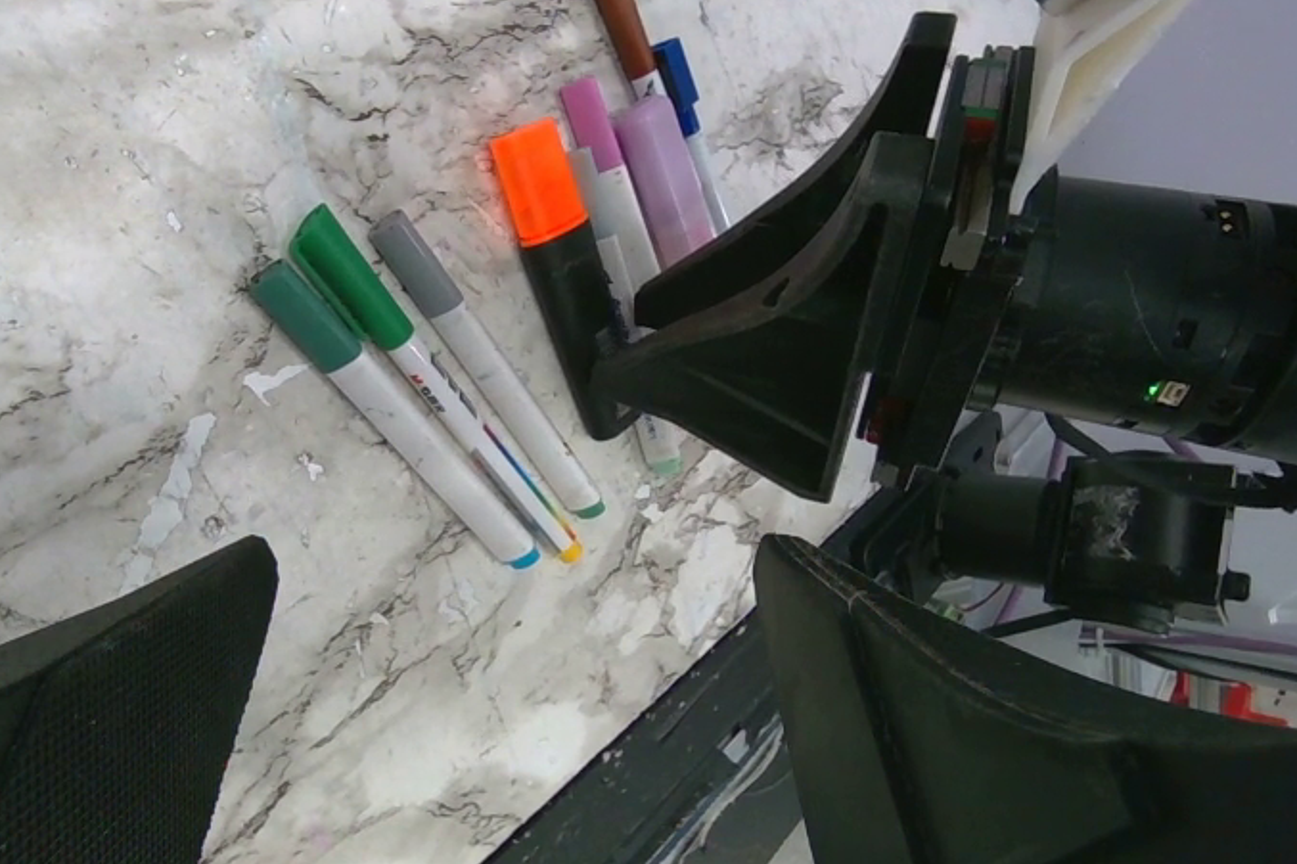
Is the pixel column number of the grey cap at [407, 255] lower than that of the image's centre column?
yes
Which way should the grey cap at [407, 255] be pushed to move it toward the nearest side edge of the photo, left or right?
left
